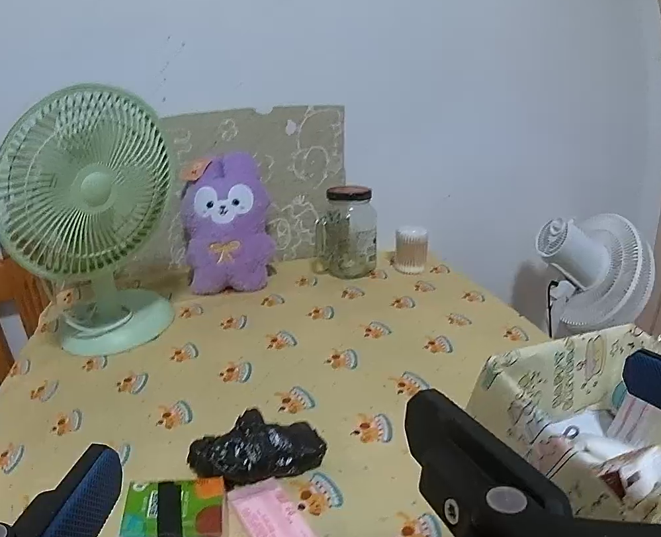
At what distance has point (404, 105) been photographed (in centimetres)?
70.5

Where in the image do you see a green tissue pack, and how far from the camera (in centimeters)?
(175, 514), 21.5 centimeters

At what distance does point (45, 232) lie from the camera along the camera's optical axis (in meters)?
0.333

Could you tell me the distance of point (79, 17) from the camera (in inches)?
19.09

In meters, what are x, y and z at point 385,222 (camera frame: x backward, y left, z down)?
(-0.770, -0.104, -0.088)

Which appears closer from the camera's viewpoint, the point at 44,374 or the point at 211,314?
the point at 44,374

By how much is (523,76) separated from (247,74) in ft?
1.883

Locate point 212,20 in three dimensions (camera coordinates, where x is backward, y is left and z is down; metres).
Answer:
(-0.563, 0.177, -0.418)

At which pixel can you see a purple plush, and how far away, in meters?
(225, 223), 0.584 meters

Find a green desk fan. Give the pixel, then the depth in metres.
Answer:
(85, 200), 0.346 metres

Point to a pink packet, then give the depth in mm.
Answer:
(284, 531), 224 mm

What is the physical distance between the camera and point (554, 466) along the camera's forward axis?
0.594 ft

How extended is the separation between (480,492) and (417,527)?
0.221 metres

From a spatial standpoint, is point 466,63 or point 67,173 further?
point 466,63

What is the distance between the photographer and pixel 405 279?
2.170 ft

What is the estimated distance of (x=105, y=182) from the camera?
35.7cm

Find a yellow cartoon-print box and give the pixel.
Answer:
(548, 372)

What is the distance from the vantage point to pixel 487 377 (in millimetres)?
255

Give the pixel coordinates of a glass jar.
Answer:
[350,233]

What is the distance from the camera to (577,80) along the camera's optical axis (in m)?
0.787

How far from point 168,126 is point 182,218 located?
15.9 centimetres

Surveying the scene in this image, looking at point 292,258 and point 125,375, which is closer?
point 125,375

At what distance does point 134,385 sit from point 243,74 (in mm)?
504
